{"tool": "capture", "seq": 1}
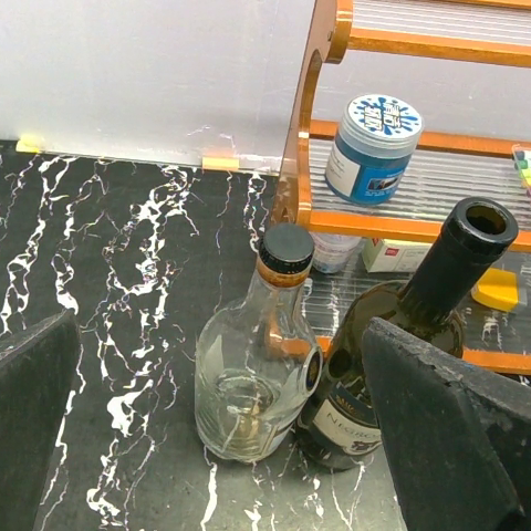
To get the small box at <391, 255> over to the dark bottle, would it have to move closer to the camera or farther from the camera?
Closer
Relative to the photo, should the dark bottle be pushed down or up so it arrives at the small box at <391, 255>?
Up
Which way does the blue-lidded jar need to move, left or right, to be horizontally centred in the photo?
Left
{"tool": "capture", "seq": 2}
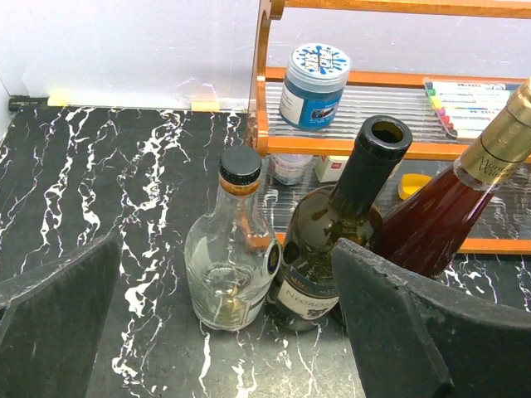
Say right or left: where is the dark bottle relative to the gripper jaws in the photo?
Right
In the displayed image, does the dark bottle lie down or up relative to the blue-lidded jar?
Down
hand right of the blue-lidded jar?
Nope
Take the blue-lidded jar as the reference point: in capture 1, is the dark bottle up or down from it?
Down
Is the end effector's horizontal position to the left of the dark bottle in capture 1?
Yep
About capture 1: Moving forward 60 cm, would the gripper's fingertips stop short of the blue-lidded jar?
Nope
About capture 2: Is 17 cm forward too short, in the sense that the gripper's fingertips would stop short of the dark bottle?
Nope
